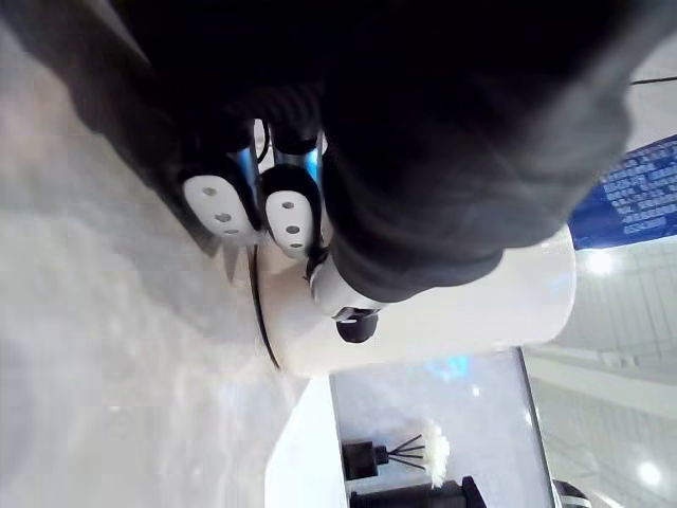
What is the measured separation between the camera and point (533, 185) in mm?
55

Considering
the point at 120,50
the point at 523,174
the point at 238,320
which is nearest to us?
the point at 523,174

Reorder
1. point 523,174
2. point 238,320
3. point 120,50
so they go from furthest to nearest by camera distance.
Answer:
1. point 238,320
2. point 120,50
3. point 523,174

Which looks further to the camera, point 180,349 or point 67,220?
point 180,349

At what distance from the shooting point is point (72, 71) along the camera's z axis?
66mm

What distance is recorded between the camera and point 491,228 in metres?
0.063

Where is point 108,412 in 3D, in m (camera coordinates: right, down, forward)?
(-0.047, 0.028, 0.062)

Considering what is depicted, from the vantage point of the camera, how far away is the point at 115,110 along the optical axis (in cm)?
7.7

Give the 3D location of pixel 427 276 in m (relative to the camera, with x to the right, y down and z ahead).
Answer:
(0.020, 0.002, 0.081)

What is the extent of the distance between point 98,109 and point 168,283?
43 mm

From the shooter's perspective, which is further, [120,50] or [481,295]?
[481,295]

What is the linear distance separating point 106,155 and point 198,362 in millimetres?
58

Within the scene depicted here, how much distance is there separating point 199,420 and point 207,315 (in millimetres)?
30

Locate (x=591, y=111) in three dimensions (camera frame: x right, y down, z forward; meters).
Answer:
(0.035, -0.023, 0.047)

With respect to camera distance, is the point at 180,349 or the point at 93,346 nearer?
the point at 93,346

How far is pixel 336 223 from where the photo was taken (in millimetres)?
77

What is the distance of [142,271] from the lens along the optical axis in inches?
3.04

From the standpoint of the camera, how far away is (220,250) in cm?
12.1

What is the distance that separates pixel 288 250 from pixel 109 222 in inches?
2.28

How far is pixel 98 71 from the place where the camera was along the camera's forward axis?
7.3cm

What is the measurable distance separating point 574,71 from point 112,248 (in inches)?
3.46

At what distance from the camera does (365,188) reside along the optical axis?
0.062m

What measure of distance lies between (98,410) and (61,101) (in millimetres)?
60
